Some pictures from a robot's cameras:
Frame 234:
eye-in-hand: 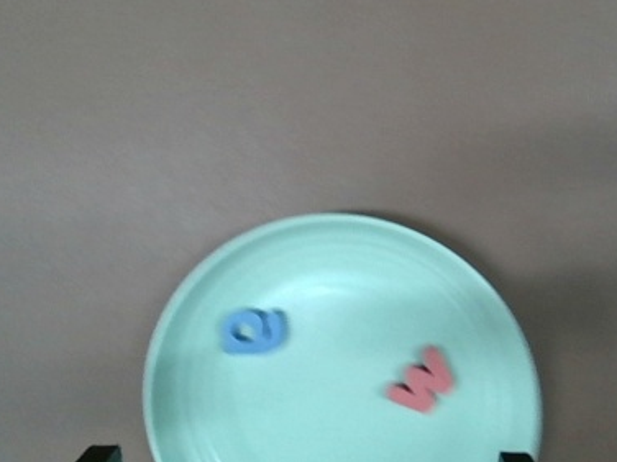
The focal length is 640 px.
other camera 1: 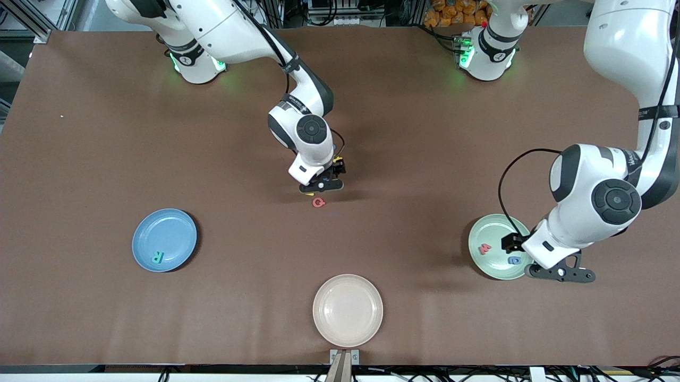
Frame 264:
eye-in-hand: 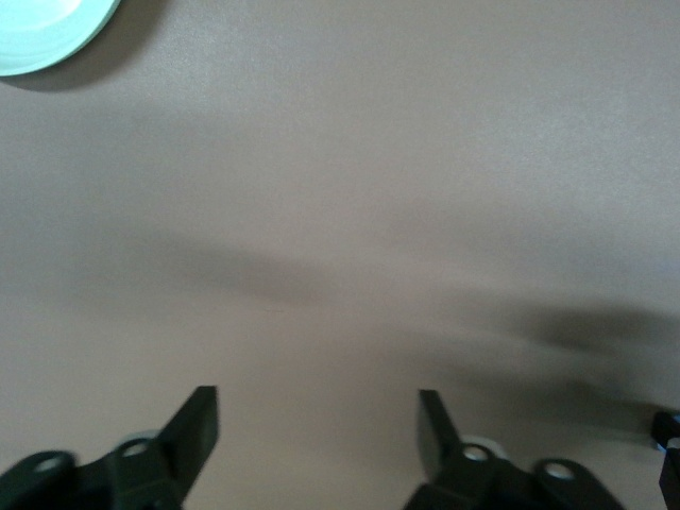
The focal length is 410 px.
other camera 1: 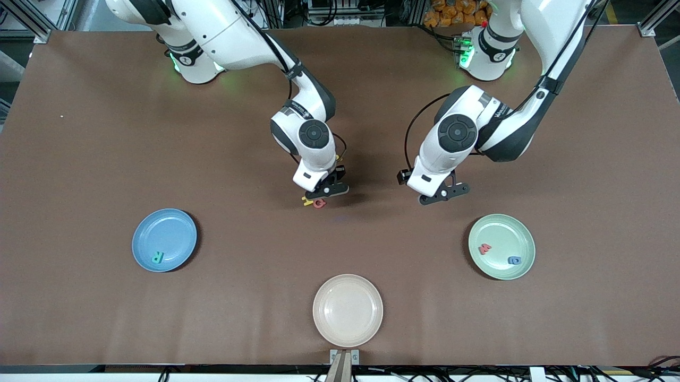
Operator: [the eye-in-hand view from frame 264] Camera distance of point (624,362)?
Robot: It's about 30 cm away.
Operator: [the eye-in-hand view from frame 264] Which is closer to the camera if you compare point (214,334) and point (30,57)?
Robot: Point (30,57), by the look of it.
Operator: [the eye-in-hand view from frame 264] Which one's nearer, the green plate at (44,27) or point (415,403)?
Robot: the green plate at (44,27)
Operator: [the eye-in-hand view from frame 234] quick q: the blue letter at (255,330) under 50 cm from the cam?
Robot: Yep.
